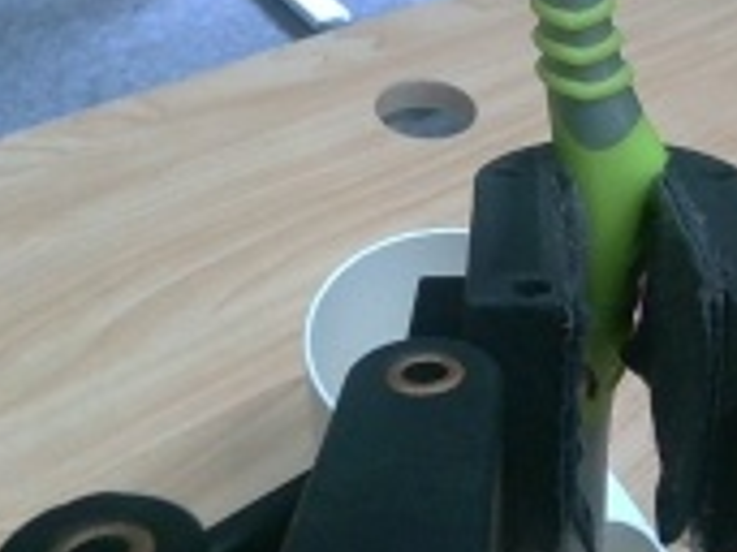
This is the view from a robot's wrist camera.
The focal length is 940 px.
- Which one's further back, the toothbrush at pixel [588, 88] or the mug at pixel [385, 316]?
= mug
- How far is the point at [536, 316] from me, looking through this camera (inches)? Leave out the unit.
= 3.1
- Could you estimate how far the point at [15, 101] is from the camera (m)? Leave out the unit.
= 1.454
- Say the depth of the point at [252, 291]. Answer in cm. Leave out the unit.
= 37.3
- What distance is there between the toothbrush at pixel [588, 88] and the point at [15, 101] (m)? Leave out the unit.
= 1.482
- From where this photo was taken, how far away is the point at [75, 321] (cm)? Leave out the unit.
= 36.3
